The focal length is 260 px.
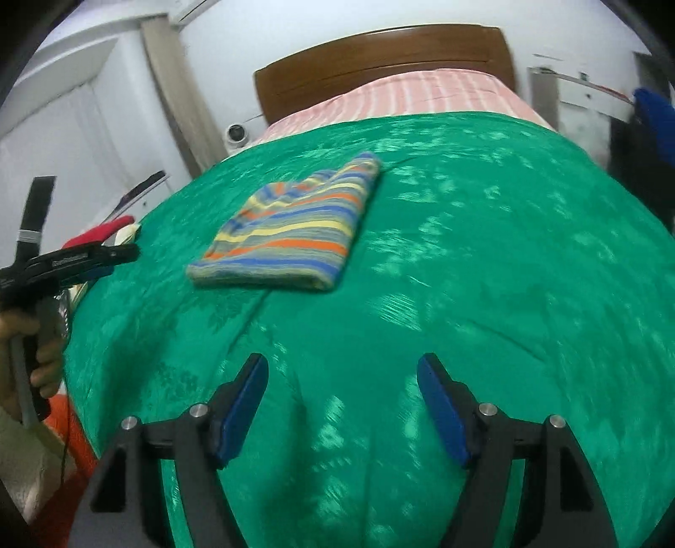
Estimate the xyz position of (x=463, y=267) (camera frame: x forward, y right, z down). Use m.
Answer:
(0.188, 0.097, -0.015)

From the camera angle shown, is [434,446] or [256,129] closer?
[434,446]

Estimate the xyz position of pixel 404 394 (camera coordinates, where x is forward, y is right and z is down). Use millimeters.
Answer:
(131, 35, 59)

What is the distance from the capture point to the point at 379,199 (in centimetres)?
30.5

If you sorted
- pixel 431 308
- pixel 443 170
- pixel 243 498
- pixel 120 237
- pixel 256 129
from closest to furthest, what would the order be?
pixel 243 498 → pixel 431 308 → pixel 443 170 → pixel 120 237 → pixel 256 129

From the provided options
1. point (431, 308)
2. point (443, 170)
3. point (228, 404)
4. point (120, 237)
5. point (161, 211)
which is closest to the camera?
point (228, 404)

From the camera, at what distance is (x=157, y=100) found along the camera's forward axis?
56.89 inches

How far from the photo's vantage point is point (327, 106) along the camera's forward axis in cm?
139.0

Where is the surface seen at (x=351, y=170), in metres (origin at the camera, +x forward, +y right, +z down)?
(0.336, 0.016, -0.162)

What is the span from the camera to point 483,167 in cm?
31.5

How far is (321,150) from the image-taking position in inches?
23.26

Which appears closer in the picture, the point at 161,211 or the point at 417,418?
the point at 417,418

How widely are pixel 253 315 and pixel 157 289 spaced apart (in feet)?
0.69

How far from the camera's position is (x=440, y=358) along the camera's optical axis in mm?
138

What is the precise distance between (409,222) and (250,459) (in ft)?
0.81

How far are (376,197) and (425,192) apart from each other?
6.2cm

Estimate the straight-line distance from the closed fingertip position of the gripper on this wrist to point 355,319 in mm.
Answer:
53

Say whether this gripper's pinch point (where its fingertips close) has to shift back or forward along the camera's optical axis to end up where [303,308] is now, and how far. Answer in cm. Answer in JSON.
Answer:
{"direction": "forward", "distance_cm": 7.2}

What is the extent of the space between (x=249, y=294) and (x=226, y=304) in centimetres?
2.5

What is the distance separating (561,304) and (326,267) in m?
0.19

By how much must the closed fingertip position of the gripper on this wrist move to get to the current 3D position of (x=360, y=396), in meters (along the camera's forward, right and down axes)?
(0.007, 0.010, 0.025)

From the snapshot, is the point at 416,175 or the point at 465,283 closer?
the point at 465,283

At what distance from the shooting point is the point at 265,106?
5.496 feet

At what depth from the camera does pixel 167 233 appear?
0.48 metres

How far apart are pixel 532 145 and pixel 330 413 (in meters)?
0.59

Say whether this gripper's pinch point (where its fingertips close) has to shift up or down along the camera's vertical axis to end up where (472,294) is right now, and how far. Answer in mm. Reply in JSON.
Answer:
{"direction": "up", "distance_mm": 31}

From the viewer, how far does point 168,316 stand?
0.810 ft
